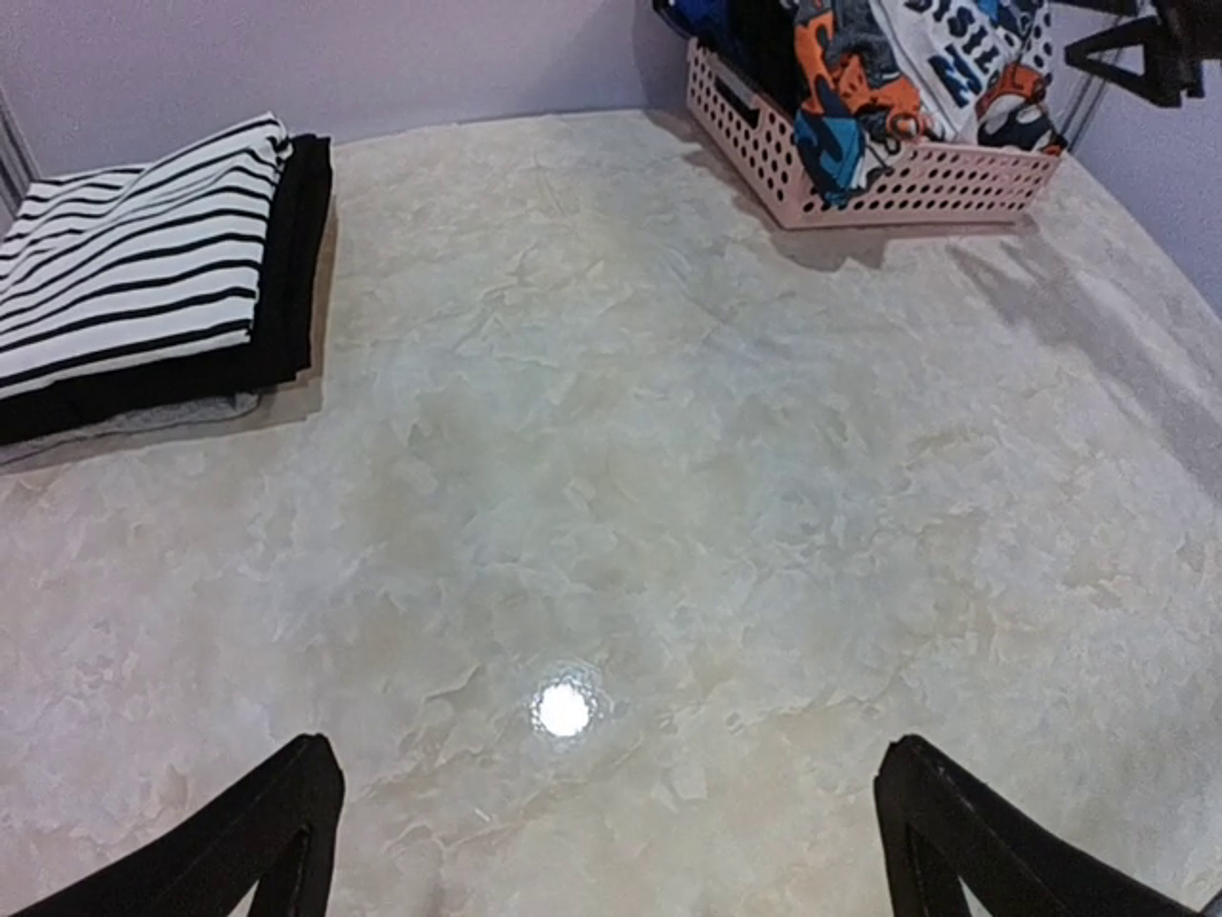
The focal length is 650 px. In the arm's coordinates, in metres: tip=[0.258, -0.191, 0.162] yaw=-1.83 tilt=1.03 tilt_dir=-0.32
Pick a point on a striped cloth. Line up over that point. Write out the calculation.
Striped cloth: pixel (128, 266)
Going straight down, the gripper lands at: (566, 814)
Offset right in the image ≈ -0.240 m
Offset up in the image ≈ 0.216 m
Image right, in the arm's axes = (cos(yaw), sin(yaw)) = (cos(-1.83), sin(-1.83)) = (-0.256, -0.967)
Image up, in the arm's axes = (-sin(yaw), cos(yaw)) = (0.967, -0.256)
Move = offset right × image right + offset up × image up = -0.240 × (-0.256, -0.967) + 0.216 × (0.967, -0.256) = (0.270, 0.177) m
Target = tip + move = (0.258, -0.191) + (0.270, 0.177) = (0.528, -0.014) m
Length of the move = √(0.270² + 0.177²) = 0.323 m
Lined up before moving (within 0.02 m)? 0.323 ≥ 0.02, so no
